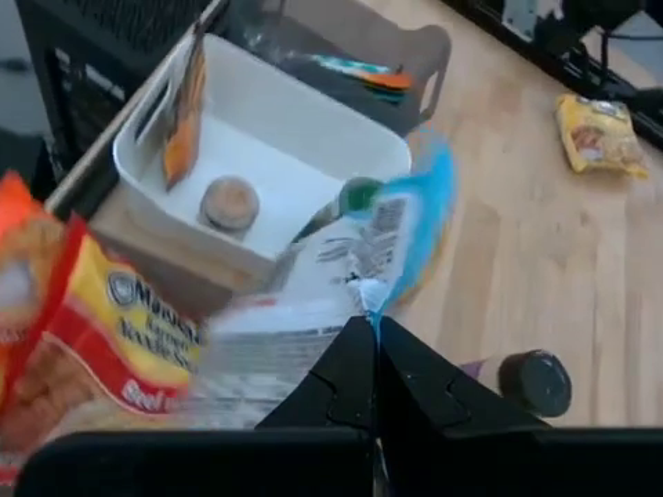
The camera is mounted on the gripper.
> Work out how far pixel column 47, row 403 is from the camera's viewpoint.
0.199 m.
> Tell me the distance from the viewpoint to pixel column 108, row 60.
0.701 m.
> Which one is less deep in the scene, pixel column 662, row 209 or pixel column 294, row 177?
Pixel column 294, row 177.
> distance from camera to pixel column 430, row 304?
0.418 m.
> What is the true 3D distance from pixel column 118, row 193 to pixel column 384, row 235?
0.280 m.
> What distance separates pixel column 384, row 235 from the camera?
0.123 m.
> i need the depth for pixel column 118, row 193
0.337 m.
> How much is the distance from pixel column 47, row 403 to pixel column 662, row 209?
0.748 m.
